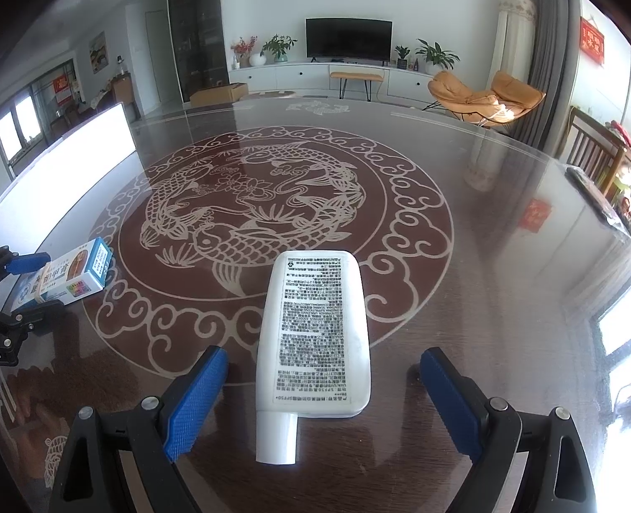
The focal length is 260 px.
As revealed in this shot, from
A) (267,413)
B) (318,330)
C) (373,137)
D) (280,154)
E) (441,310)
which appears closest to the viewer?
(267,413)

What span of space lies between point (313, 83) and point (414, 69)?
3.554 ft

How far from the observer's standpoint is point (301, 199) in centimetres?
20.5

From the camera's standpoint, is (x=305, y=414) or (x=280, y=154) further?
(x=280, y=154)

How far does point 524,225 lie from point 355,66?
105.26 inches

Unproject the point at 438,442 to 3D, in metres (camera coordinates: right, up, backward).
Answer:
(0.056, -0.083, -0.085)

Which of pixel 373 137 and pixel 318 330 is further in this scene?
pixel 373 137

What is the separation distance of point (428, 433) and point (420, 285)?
0.085 meters

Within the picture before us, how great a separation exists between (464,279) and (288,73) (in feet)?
9.680

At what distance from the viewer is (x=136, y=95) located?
2.799 m

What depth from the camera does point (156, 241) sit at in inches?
7.10

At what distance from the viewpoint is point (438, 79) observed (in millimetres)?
1495

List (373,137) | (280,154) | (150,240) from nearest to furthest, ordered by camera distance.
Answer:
(150,240)
(280,154)
(373,137)

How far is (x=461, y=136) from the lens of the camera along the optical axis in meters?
0.333

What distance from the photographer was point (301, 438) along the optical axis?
0.092 meters

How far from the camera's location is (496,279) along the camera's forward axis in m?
0.146

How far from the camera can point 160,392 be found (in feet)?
0.339

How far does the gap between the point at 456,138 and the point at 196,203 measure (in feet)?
1.193

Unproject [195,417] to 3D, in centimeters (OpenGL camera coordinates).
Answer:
(-4.4, -5.7, -7.2)

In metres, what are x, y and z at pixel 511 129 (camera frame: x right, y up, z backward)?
(1.875, 1.294, -1.745)

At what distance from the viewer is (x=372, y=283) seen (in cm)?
14.7

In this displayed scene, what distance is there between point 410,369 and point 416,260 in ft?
0.242

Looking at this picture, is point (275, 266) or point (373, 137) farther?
point (373, 137)
